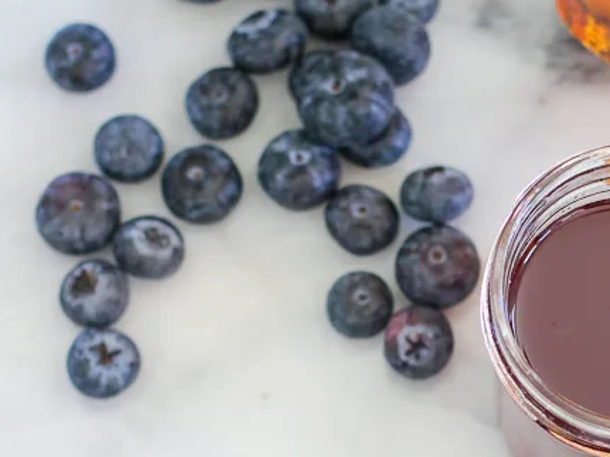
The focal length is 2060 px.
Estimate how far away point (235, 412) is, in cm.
51.4
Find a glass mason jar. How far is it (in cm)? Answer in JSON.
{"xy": [597, 439], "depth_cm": 44.8}
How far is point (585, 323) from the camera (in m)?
0.467
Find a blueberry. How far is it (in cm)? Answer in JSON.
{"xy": [347, 101], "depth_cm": 50.8}
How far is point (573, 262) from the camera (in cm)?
47.5
